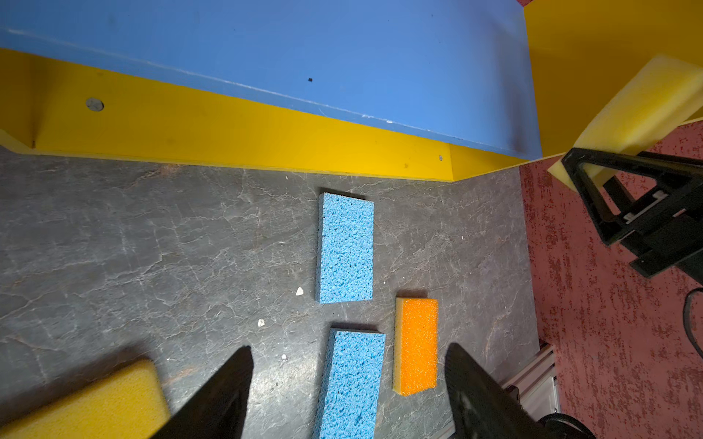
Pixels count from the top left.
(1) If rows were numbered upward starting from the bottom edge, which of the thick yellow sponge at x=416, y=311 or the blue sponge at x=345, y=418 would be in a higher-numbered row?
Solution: the thick yellow sponge
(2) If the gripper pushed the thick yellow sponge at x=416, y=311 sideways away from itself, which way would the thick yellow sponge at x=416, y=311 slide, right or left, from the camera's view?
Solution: right
